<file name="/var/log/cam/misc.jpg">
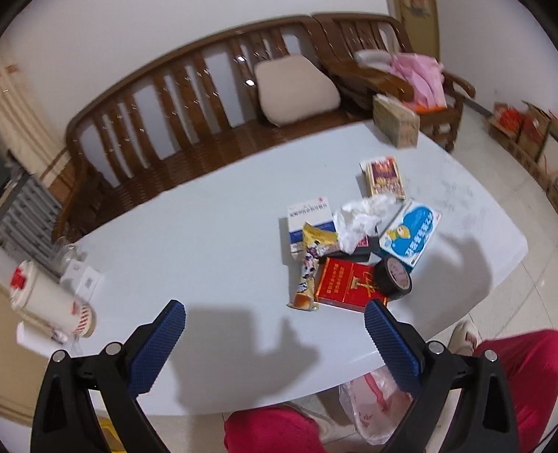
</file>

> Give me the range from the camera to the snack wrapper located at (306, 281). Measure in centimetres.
around 24.4 centimeters
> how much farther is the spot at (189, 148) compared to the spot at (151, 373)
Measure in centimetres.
around 109.5 centimeters
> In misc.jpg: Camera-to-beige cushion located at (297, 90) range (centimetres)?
around 95.9 centimeters
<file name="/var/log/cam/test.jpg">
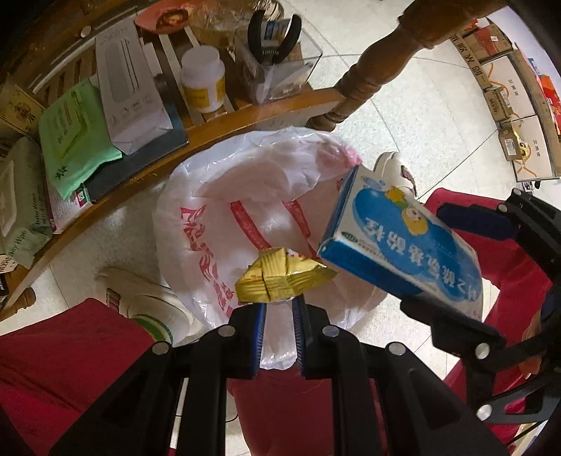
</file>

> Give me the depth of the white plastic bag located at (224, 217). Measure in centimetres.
around 34.9 centimeters
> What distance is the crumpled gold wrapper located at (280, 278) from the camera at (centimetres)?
around 8.2 centimeters
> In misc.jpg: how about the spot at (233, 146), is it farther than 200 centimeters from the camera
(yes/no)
no
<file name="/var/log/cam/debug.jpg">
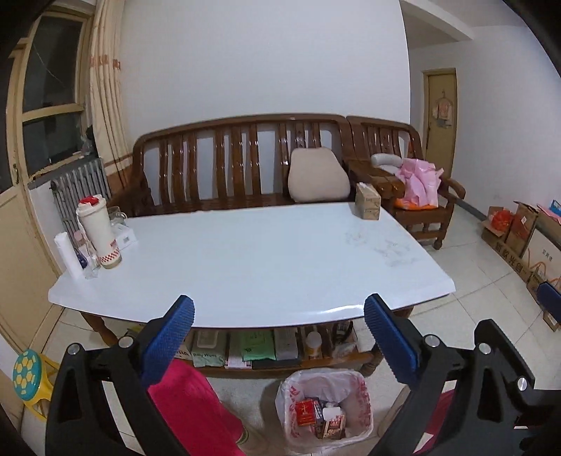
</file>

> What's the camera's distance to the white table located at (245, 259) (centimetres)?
around 47.9 centimeters
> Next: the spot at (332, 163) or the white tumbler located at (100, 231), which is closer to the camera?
the white tumbler located at (100, 231)
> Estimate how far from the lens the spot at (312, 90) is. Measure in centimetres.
around 130.1 centimeters
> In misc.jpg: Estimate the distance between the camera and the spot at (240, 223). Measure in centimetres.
around 37.9 centimeters
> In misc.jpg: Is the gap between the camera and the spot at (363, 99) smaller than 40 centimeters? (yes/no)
no
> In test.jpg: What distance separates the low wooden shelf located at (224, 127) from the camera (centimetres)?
around 23.2 centimeters
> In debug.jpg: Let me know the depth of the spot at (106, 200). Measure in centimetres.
around 109.6 centimeters
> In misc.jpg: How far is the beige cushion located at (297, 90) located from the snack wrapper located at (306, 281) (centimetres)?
around 102.3 centimeters
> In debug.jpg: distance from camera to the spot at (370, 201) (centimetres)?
around 58.3 centimeters
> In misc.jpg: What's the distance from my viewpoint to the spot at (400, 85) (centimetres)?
around 68.6 centimeters
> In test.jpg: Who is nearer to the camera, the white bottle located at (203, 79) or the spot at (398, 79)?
the white bottle located at (203, 79)
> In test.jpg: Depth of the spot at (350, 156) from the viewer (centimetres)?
around 21.6 centimeters
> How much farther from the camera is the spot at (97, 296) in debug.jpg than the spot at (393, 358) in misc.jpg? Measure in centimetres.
28.6 centimeters
